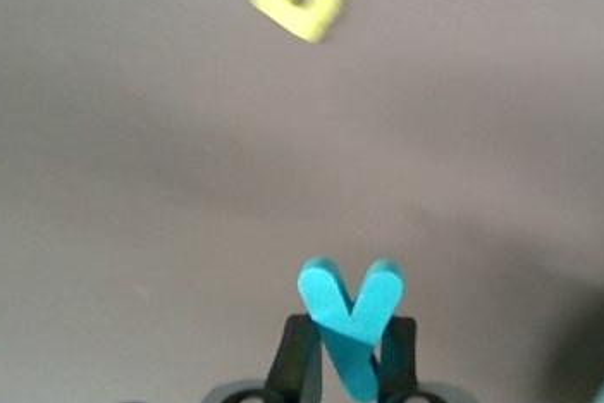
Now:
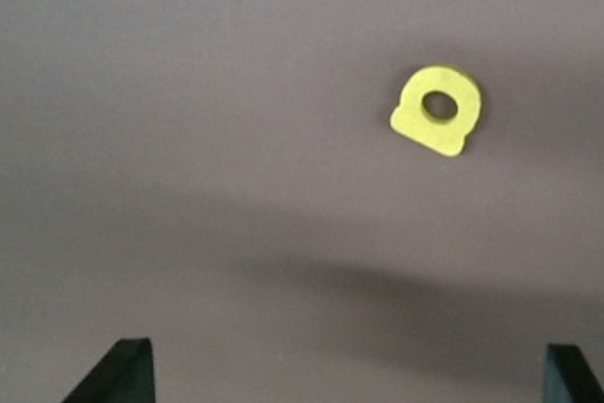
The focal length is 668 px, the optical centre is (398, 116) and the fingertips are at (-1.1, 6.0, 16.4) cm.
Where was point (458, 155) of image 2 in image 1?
[309, 40]
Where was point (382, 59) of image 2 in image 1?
out of view
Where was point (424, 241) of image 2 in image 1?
[270, 111]
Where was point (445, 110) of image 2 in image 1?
out of view
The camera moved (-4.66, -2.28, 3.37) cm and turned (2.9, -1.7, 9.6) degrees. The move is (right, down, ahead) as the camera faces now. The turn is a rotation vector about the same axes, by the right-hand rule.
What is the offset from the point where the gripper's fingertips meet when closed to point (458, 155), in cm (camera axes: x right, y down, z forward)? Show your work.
Same point in image 1: (309, 40)
Lens distortion: small
Without the rotation = (309, 40) rotated by (-2.9, 1.7, -9.6) degrees = (321, 88)
Parallax in x = 321 − 458 = -137 px
Pixels from centre = 321 − 398 = -77 px
Depth = (focal length × move right − pixels from centre × move ahead) / parallax = (668 × (-4.66) − (-77) × 3.37) / (-137) = (-3112.88 − (-259.49)) / (-137) = -2853.39 / (-137) = 20.8 cm
Right of the camera = (x − centre x) × depth / focal length = (458 − 398) × 20.8 / 668 = 1.9 cm
Down from the camera = (y − centre y) × depth / focal length = (155 − 116) × 20.8 / 668 = 1.2 cm
From the fingertips = (right, down, depth) − fingertips = (1.9, 1.2, 20.8) − (-1.1, 6.0, 16.4) = (3.0, -4.8, 4.4) cm
Between the fingers? no
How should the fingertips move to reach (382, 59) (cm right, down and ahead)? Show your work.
Same point in image 1: out of view, so can't triangulate
Depth by eye ≈ 21.1 cm
Right of the camera = (x − centre x) × depth / focal length = (382 − 398) × 21.1 / 668 = -0.5 cm
Down from the camera = (y − centre y) × depth / focal length = (59 − 116) × 21.1 / 668 = -1.8 cm
From the fingertips = (right, down, depth) − fingertips = (-0.5, -1.8, 21.1) − (-1.1, 6.0, 16.4) = (0.6, -7.8, 4.7) cm
Between the fingers? no
